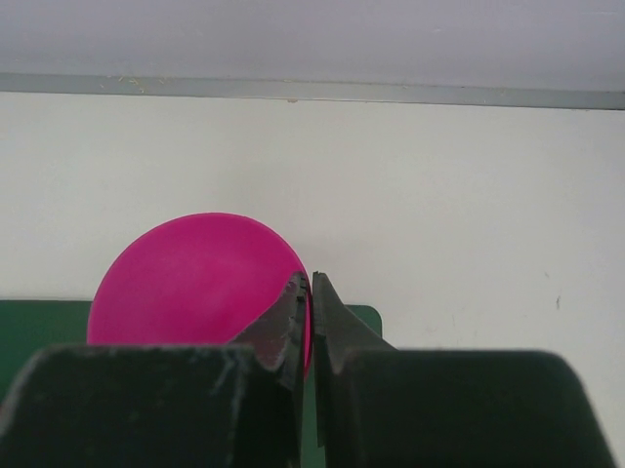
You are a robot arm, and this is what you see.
Q1. Say which is more distant from the camera: point (452, 448) or point (235, 253).
A1. point (235, 253)

Q2. closest to cam between point (371, 168) and point (182, 263)?
A2. point (182, 263)

Q3. Camera-to-point (393, 60) range in millimeters?
A3. about 379 mm

Q4. Give an estimate of the distance between point (452, 448) and point (371, 168). Use millimeters.
A4. about 347 mm

Q5. Compute the norm of the vector from point (487, 343) to point (235, 253). Use millimeters.
A5. about 257 mm

Q6. How far does point (551, 174) lie from the point of view of this shot in millimeters?
A6. about 376 mm

Q7. i need the depth for point (487, 343)
Use millimeters.
A7. about 322 mm

